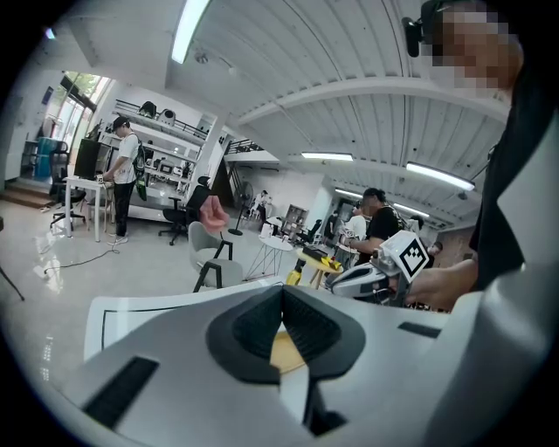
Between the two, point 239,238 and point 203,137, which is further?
point 203,137

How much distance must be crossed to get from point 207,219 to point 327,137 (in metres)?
2.94

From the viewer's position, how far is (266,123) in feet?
8.80

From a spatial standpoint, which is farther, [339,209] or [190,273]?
[339,209]

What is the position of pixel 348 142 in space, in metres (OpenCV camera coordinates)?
(1.446, -1.641, 2.325)

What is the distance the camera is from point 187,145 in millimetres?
5703

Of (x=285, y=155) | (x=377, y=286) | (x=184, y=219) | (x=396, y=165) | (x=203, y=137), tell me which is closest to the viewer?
(x=377, y=286)

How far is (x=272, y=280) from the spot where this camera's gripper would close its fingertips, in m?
0.58

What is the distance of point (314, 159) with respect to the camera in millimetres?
3652

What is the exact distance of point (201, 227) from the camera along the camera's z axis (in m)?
1.06

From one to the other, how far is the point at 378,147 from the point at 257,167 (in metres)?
4.81

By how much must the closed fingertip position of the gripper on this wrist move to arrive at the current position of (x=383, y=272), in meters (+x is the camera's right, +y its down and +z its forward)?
(0.183, 0.041, 0.085)

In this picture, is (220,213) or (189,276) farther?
(220,213)

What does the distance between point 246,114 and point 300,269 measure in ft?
10.83

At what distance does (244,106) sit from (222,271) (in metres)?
3.07

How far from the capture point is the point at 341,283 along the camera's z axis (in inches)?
9.01

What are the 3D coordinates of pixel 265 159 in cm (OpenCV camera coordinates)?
(-50.2, -230.3, 461.1)

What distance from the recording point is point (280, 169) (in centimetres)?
517.3

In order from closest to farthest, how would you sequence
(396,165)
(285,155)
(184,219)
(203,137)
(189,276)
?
(189,276) < (184,219) < (396,165) < (285,155) < (203,137)

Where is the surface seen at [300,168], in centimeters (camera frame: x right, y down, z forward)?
(76.1, -198.1, 466.6)

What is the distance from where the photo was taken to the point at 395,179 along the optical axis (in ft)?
8.87

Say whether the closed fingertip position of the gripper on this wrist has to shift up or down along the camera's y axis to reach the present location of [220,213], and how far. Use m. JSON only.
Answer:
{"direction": "up", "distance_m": 0.216}

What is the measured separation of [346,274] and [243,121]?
11.416 ft

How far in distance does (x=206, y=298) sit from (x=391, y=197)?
17.234 ft

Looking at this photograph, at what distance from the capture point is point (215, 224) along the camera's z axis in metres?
2.33

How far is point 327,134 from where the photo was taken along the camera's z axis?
2.37 m

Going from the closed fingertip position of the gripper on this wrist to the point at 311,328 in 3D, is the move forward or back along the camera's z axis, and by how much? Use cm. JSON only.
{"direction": "back", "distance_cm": 3.5}
